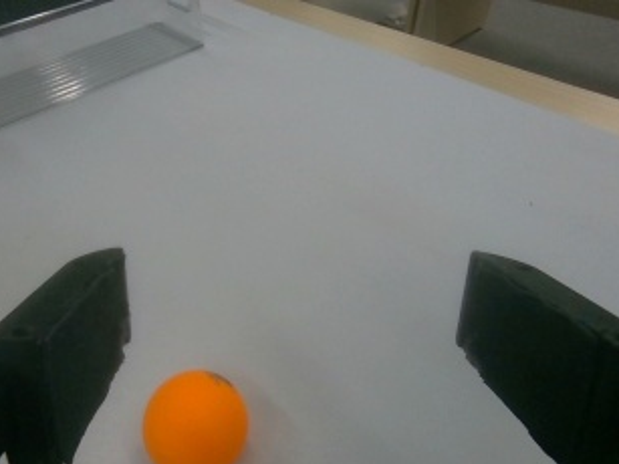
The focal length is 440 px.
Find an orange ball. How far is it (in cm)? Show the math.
Location: (196, 414)
Edge pixels: (144, 425), (246, 425)
Size in the image = 246 - 144 = 102 px
Physical size: about 3.8 cm
Distance = focal length * physical size / size in the image = 440 * 3.8 / 102 = 16.4 cm
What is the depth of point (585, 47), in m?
1.805
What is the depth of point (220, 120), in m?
0.360
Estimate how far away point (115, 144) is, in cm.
34.3
